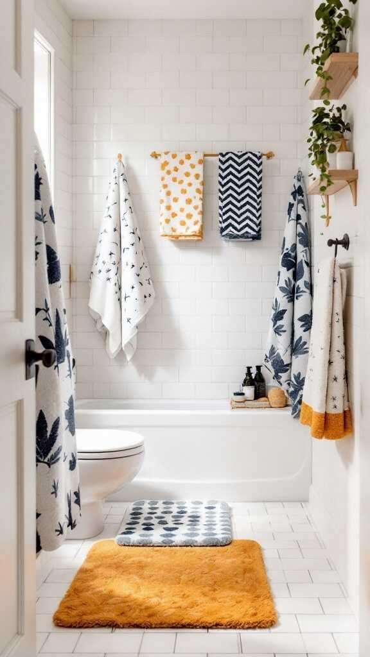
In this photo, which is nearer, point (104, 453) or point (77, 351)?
point (104, 453)

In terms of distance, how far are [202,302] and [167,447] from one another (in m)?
0.97

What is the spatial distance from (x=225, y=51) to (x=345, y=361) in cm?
248

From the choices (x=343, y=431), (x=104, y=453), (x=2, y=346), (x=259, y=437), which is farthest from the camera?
(x=259, y=437)

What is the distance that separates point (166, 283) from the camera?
14.4 ft

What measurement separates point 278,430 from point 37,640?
6.41 ft

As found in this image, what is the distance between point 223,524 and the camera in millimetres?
3520

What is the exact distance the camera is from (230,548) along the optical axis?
3.21 meters

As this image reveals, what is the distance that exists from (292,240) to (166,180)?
0.88 metres

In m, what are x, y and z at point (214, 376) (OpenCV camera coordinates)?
(0.19, 0.31, 4.38)

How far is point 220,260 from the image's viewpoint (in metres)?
4.36

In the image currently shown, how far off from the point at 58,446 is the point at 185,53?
10.3ft

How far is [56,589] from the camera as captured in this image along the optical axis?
279 cm

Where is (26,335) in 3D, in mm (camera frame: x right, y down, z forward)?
(-390, 18, 1670)

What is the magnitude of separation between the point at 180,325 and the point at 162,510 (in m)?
1.20

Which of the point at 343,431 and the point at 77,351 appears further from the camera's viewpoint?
the point at 77,351

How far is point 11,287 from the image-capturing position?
1.61 metres

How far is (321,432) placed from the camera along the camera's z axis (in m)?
2.67

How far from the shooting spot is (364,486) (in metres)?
2.07

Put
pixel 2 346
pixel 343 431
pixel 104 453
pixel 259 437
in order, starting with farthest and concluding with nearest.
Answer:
pixel 259 437 > pixel 104 453 > pixel 343 431 > pixel 2 346

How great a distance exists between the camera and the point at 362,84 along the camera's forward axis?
209cm

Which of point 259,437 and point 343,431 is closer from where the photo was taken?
point 343,431

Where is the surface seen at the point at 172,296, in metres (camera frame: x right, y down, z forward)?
(-0.08, -0.20, 4.38)
